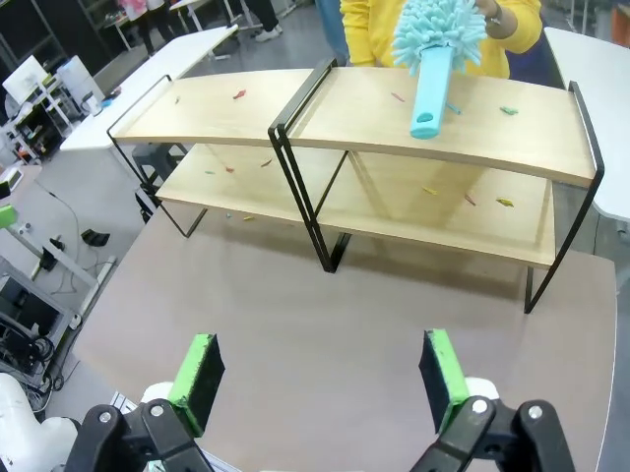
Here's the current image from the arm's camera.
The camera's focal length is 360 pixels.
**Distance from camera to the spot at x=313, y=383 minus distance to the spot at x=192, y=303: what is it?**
Approximately -16.1cm

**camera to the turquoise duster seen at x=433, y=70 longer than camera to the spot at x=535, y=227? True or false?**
False

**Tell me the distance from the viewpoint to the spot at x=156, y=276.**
Approximately 83.7cm

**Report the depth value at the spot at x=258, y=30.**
Approximately 400.4cm

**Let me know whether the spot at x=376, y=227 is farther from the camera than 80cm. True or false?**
False

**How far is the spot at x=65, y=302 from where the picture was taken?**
Approximately 209.7cm

